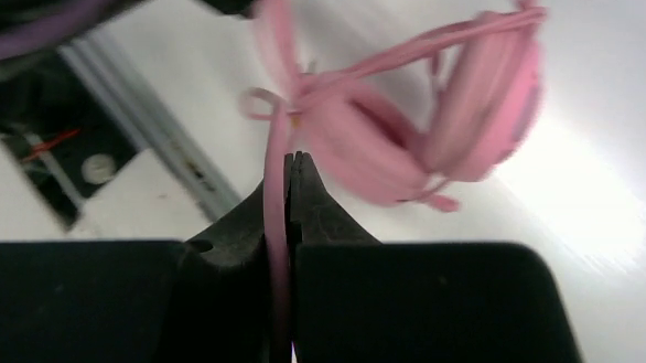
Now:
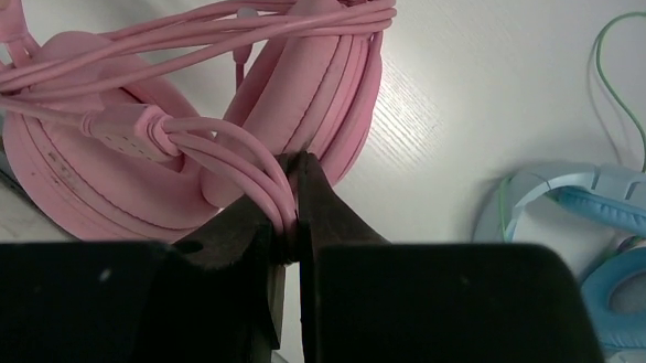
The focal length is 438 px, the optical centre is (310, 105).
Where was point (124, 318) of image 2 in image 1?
on the gripper
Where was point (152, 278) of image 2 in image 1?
on the gripper
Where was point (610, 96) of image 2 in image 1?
out of view
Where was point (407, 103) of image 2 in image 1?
[617, 205]
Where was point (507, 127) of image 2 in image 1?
out of view
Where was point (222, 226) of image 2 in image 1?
on the gripper
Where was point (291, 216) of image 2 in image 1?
on the gripper
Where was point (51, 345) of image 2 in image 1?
on the gripper
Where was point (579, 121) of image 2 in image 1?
out of view
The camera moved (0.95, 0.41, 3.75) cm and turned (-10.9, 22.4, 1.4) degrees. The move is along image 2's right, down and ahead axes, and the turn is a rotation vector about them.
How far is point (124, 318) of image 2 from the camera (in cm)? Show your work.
In image 1: it moves with the camera, so can't triangulate
Depth by eye ≈ 3.0 cm
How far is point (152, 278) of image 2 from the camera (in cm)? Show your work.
In image 1: it moves with the camera, so can't triangulate
Depth by eye ≈ 3.2 cm
